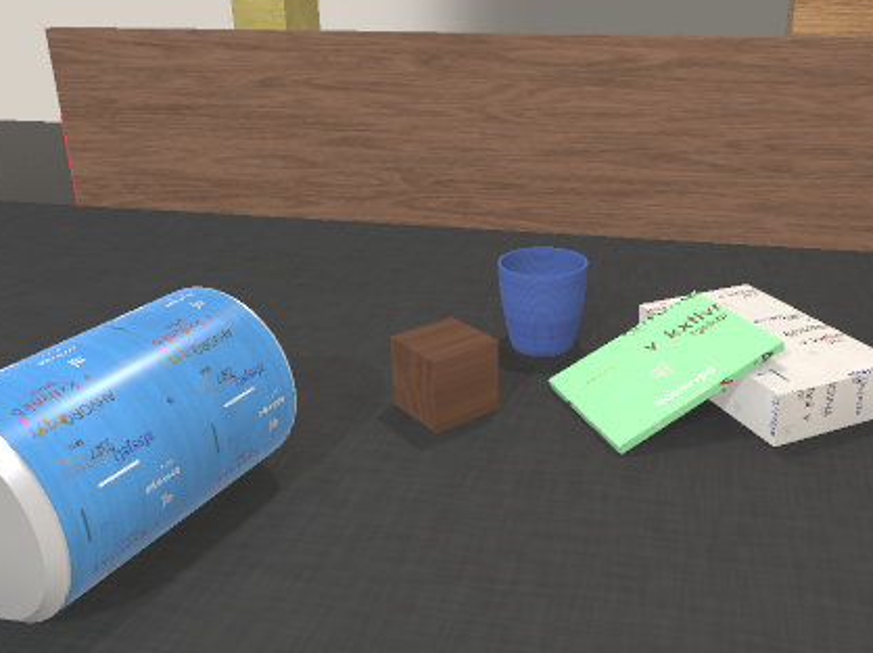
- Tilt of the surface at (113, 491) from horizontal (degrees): 79°
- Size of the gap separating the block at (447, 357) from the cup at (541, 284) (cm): 3.9 cm
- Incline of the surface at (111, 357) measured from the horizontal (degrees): 19°
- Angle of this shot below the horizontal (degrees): 24°
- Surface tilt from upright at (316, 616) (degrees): 90°
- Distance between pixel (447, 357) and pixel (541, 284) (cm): 7.7 cm
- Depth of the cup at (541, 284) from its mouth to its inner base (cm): 3.9 cm
